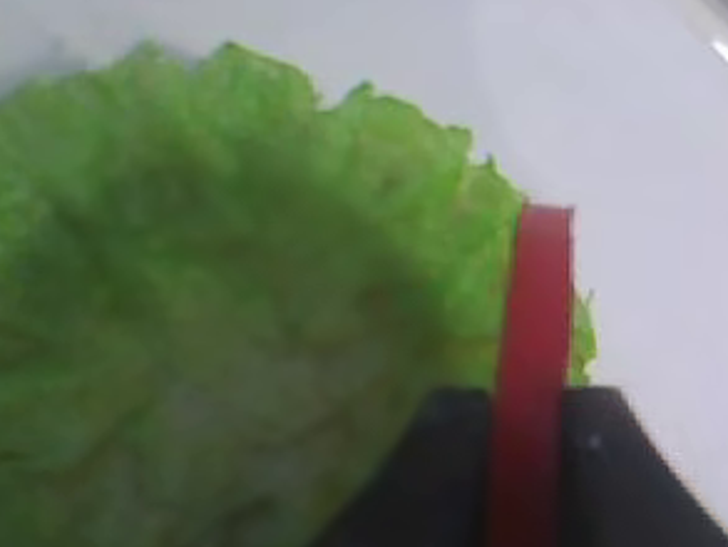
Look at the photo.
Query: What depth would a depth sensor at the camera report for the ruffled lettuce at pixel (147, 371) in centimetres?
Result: 18.8
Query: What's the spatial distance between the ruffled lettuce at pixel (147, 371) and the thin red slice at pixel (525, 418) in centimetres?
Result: 8.5
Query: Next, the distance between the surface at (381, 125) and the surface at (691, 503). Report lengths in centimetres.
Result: 11.4
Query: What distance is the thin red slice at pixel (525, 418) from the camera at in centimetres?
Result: 11.8
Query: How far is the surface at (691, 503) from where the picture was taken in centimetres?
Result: 9.0
